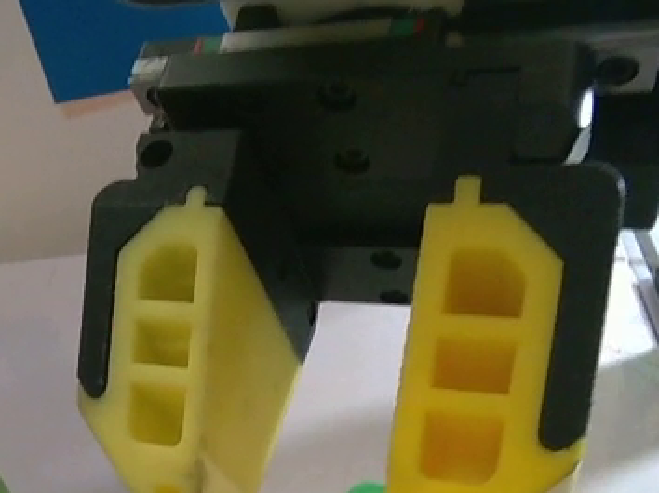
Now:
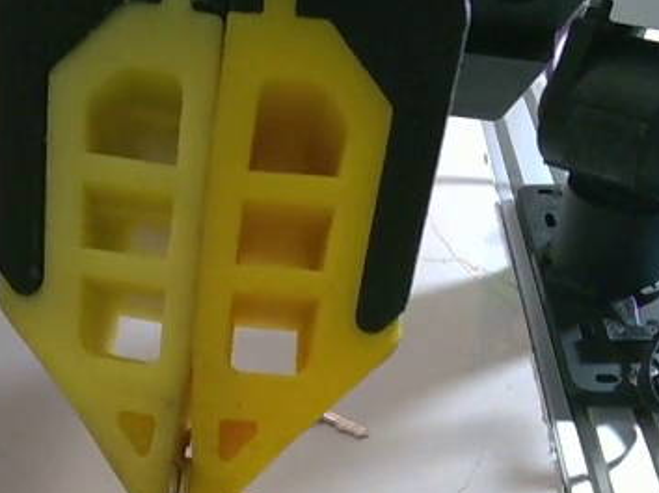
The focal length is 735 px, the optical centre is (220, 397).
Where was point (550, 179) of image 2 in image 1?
out of view
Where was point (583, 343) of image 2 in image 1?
out of view
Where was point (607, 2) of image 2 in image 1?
out of view
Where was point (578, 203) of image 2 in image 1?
out of view
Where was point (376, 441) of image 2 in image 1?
out of view
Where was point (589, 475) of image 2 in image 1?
out of view
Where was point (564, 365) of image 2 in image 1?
out of view
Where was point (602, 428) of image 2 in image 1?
out of view
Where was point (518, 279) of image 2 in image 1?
out of view
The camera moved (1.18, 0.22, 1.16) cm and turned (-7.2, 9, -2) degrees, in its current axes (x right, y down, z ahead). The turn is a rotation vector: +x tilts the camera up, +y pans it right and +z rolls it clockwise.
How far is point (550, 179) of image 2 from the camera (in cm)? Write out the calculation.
In image 1: out of view, so can't triangulate
Depth by eye ~ 51.3 cm
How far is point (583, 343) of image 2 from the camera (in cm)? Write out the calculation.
In image 1: out of view, so can't triangulate
Depth by eye ~ 38.7 cm
